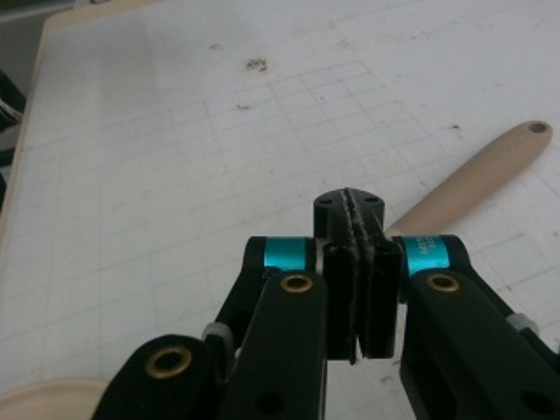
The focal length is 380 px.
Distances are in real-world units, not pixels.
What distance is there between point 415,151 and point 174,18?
0.939 ft

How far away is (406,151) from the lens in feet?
0.695

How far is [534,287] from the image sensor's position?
150mm

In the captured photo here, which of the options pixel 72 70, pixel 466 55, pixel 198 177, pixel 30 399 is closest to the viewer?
pixel 30 399

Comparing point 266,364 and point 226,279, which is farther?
point 226,279

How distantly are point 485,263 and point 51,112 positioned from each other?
0.301 m

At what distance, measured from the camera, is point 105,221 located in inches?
8.18

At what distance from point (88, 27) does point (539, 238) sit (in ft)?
1.391

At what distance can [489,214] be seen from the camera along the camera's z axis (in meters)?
0.176

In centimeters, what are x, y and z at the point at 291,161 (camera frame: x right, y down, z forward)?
(0.7, -2.8, 21.9)

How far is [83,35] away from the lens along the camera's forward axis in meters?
0.372

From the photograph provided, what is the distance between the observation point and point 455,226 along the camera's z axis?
6.86 inches

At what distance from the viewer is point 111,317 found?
17.0 centimetres

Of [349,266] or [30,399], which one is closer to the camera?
[349,266]

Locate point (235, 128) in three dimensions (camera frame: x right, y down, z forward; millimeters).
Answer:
(-28, -52, 246)

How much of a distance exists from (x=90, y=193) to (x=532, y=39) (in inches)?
12.86

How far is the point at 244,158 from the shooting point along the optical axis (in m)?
0.226

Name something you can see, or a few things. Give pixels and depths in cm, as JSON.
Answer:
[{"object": "handle", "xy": [476, 172], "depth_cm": 17.4}]
